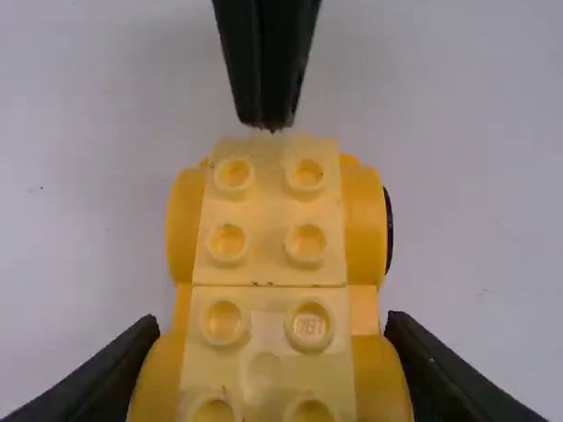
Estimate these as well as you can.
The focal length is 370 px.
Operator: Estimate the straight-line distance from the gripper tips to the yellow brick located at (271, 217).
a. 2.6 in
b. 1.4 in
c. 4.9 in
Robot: b. 1.4 in
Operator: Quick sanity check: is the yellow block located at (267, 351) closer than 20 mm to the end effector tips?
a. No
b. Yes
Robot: a. No
